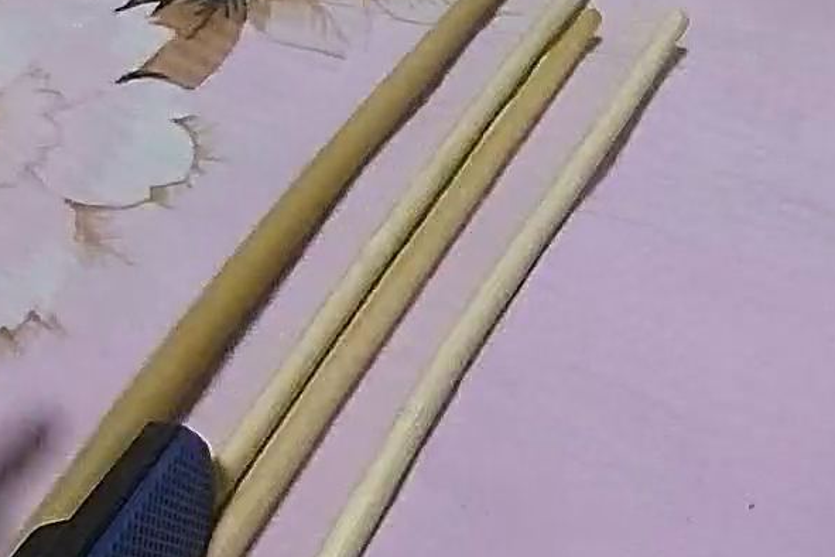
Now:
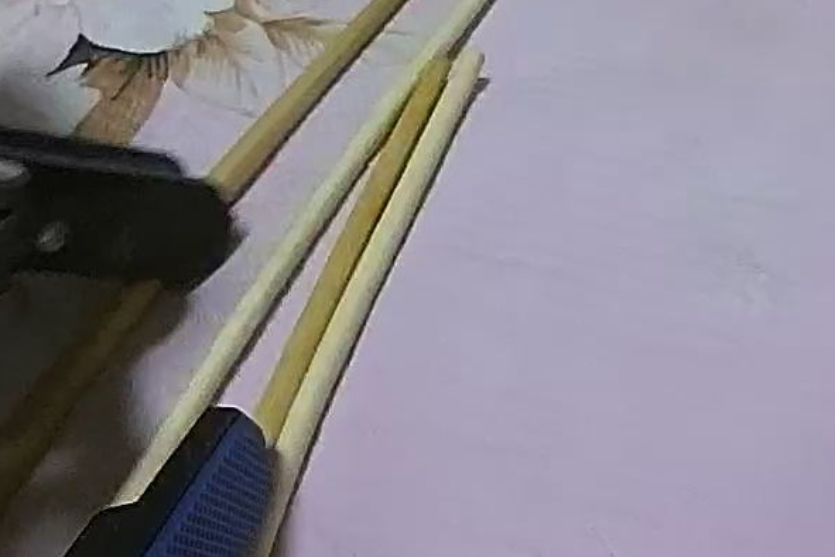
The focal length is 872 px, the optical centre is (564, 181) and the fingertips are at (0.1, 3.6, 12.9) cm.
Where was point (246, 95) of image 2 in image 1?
[332, 38]
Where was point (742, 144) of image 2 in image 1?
[827, 117]
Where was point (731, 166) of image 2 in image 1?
[818, 137]
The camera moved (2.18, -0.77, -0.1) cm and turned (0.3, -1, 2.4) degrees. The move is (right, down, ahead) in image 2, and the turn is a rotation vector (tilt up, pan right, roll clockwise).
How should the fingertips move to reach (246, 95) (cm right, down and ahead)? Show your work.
Match in image 1: (332, 38)
Lens distortion: too large to triangulate
Depth by eye ≈ 17.5 cm
Right of the camera ≈ -6.7 cm
Down from the camera ≈ -1.8 cm
From the fingertips = (right, down, depth) - fingertips = (-6.7, -1.8, 17.5) - (0.1, 3.6, 12.9) = (-6.8, -5.4, 4.6) cm
Between the fingers? no
